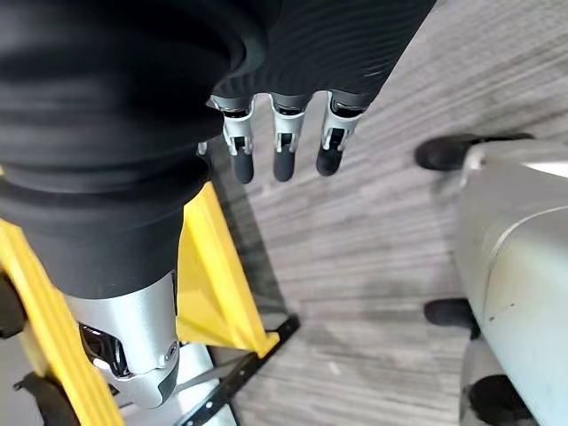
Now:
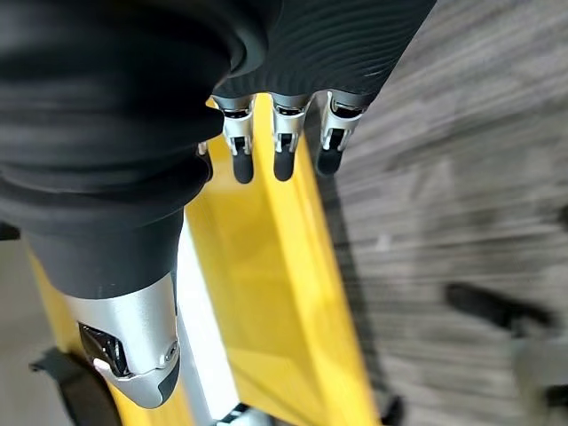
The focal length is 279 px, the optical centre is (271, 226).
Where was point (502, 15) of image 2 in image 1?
out of view
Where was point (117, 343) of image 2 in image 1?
on the gripper
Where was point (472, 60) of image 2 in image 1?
hidden
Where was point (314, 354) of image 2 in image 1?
[213, 281]
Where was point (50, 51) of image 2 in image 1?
on the gripper
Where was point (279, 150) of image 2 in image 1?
on the gripper
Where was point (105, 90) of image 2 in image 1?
on the gripper
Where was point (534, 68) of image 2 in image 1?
hidden
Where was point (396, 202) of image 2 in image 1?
[269, 154]
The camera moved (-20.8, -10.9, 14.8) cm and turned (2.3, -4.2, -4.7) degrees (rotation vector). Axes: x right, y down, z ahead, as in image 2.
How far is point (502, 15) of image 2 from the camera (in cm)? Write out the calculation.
Match in image 1: out of view, so can't triangulate
Depth ≈ 44.9 cm
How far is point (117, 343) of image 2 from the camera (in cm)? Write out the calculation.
Match in image 1: it moves with the camera, so can't triangulate
Depth ≈ 7.9 cm
